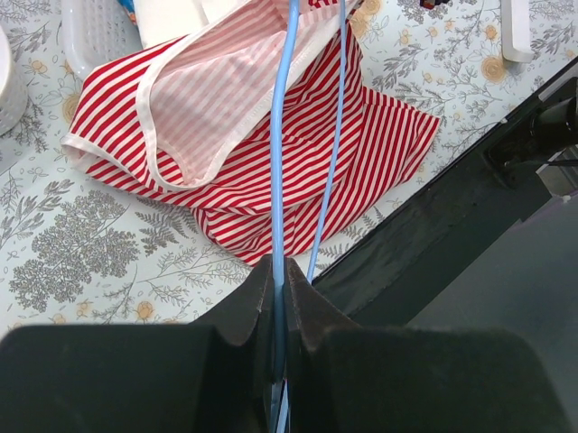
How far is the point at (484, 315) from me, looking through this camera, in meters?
Depth: 0.484 m.
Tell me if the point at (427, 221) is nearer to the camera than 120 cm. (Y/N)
Y
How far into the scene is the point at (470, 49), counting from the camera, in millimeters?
507 mm.
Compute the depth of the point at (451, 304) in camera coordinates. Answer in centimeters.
The point at (451, 304) sits about 47.7 cm away.
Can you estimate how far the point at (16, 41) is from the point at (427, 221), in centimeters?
Roughly 55.4 cm in a straight line.
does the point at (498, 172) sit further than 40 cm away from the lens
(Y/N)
Y
